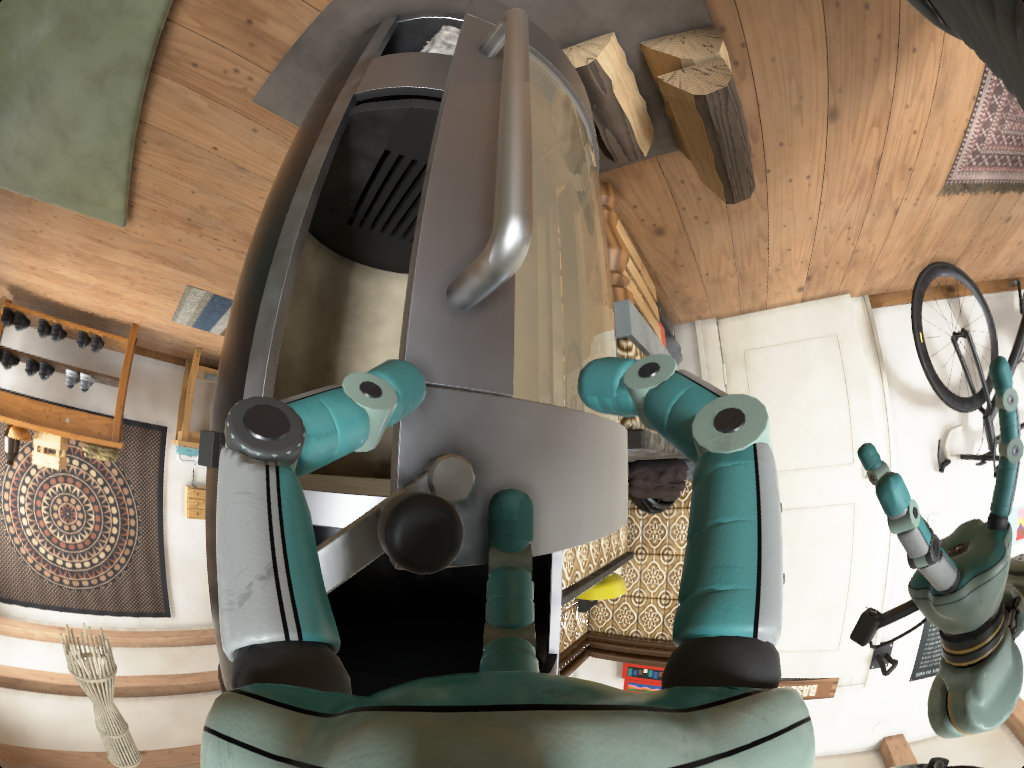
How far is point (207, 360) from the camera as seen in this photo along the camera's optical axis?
261.6 centimetres

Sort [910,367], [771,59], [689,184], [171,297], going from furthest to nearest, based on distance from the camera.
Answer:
[171,297] > [910,367] > [689,184] > [771,59]

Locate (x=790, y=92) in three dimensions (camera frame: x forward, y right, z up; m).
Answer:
(0.515, 0.616, 0.645)

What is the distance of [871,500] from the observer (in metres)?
1.110

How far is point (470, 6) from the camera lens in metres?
0.215

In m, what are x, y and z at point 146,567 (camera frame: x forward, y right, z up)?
(1.914, -3.071, -1.542)

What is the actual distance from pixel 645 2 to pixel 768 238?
0.960 meters

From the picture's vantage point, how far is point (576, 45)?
0.524 metres

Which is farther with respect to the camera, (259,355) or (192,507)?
(192,507)

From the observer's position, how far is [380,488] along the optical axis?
0.382 meters

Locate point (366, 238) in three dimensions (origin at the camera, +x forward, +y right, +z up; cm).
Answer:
(66.3, -27.8, 27.8)

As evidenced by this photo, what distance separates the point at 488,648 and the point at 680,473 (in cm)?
138.9

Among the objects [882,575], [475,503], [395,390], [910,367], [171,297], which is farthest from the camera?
[171,297]

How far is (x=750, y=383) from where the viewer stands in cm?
161.9

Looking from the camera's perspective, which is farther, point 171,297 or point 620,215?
point 171,297

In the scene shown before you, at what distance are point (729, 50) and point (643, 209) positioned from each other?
583 mm

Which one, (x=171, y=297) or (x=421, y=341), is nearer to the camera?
(x=421, y=341)

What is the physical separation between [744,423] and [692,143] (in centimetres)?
79.5

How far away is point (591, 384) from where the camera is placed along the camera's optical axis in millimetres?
117

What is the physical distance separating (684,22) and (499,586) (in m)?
0.863

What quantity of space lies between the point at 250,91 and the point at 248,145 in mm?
190

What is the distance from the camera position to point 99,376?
1.485 meters

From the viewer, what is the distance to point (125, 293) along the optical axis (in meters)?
1.316
